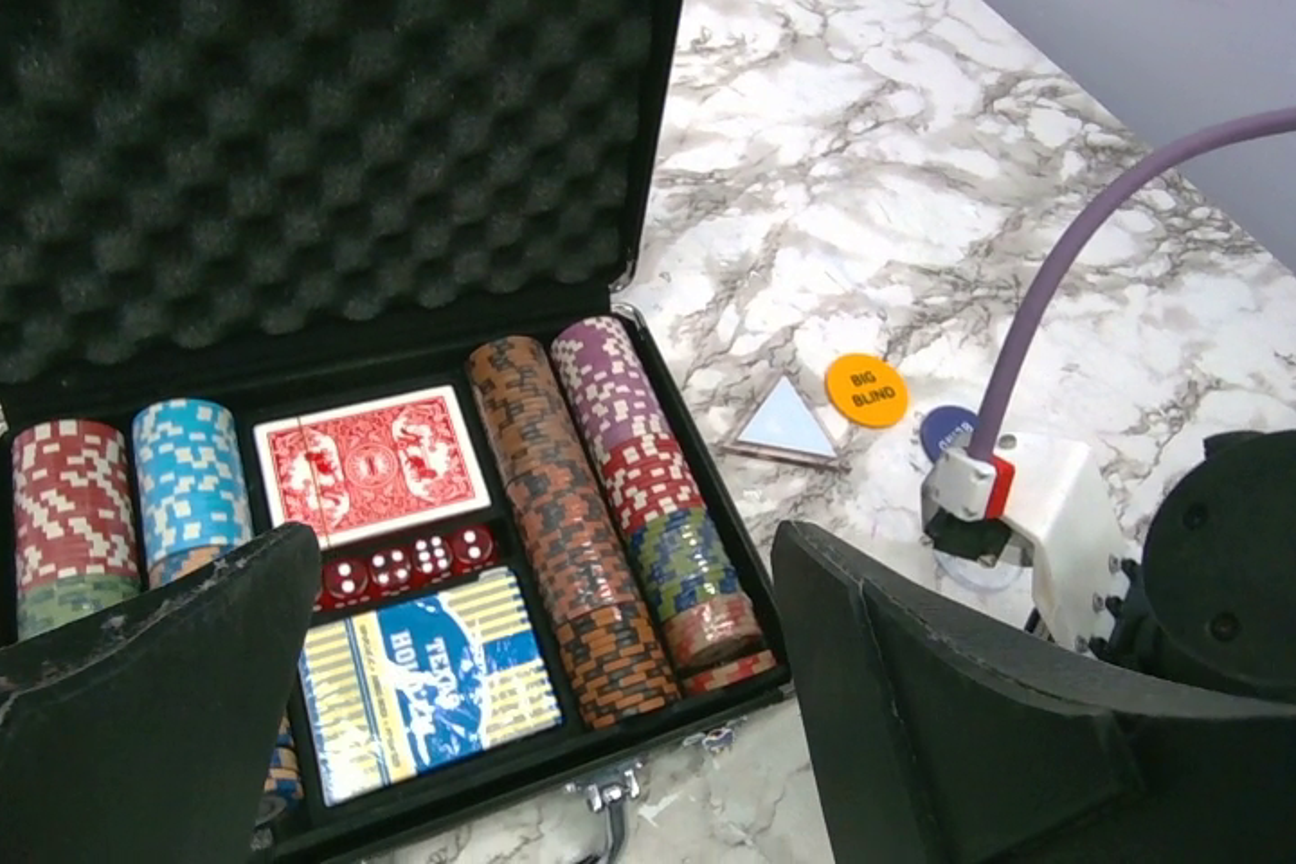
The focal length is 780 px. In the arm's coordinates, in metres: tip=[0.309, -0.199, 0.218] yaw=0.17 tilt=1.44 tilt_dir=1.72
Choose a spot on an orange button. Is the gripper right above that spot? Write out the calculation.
Orange button: at (863, 382)
Going straight down, the gripper lands at: (487, 734)
Offset right in the picture ≈ 0.202 m
Offset up in the picture ≈ 0.203 m
Picture right, in the arm's axes = (cos(yaw), sin(yaw)) = (cos(0.17), sin(0.17)) = (0.986, 0.169)
Picture up, in the arm's axes = (-sin(yaw), cos(yaw)) = (-0.169, 0.986)
Move = offset right · picture right + offset up · picture up = 0.202 · (0.986, 0.169) + 0.203 · (-0.169, 0.986) = (0.165, 0.234) m
Goal = tip + move = (0.309, -0.199) + (0.165, 0.234) = (0.474, 0.035) m
Distance to move = √(0.165² + 0.234²) = 0.286 m
Lined up (within 0.02 m)? 0.286 ≥ 0.02, so no
